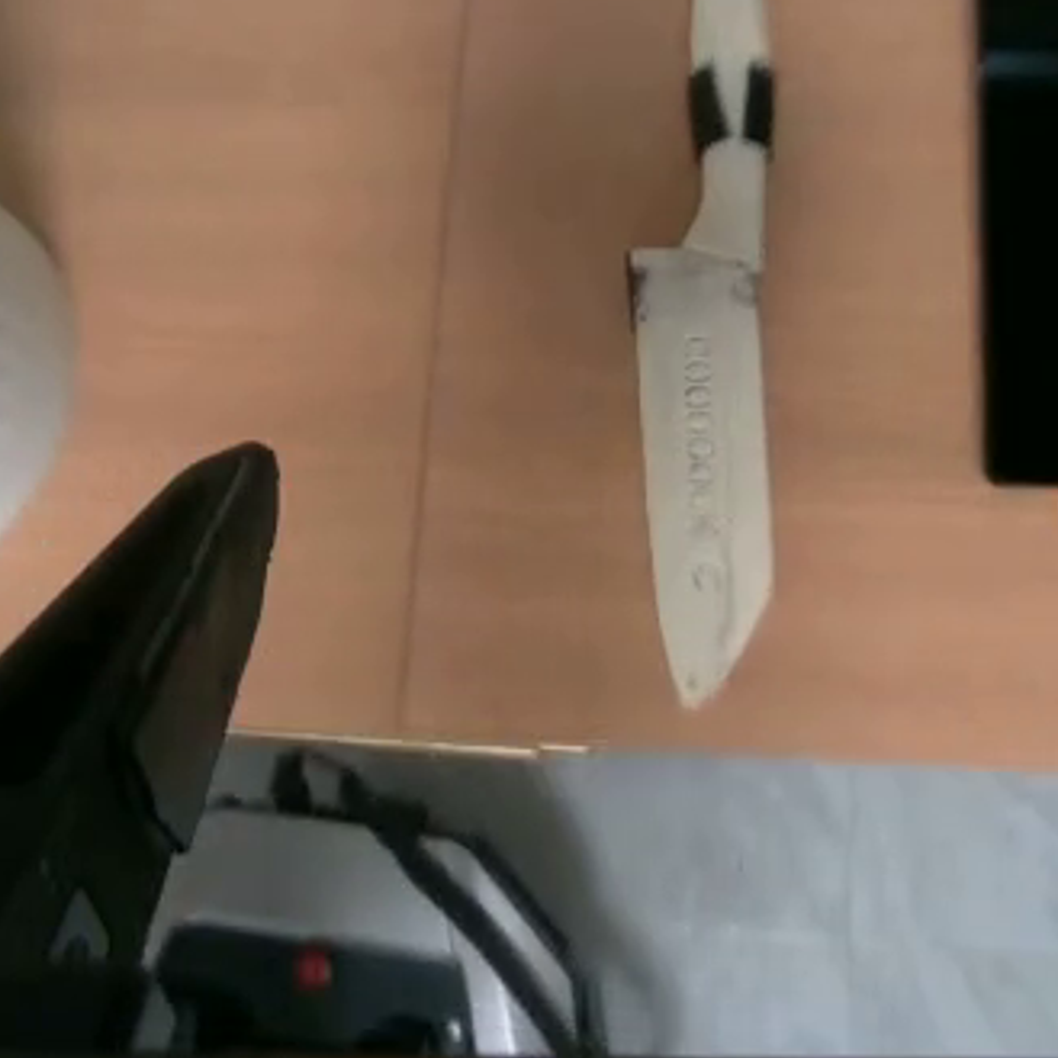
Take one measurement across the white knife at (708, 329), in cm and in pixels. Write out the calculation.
True size ≈ 4.4 cm
Opposite edges: (635, 329), (760, 329)
Size in pixels = 760 − 635 = 125 px
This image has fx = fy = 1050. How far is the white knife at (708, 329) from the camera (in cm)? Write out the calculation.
Distance = focal length × true size ÷ size in pixels = 1050 × 4.4 ÷ 125 = 37.0 cm
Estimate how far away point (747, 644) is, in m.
0.351
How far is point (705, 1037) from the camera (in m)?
1.034
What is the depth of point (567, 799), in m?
1.059
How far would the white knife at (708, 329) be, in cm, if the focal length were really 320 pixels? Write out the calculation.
Distance = focal length × true size ÷ size in pixels = 320 × 4.4 ÷ 125 = 11.3 cm
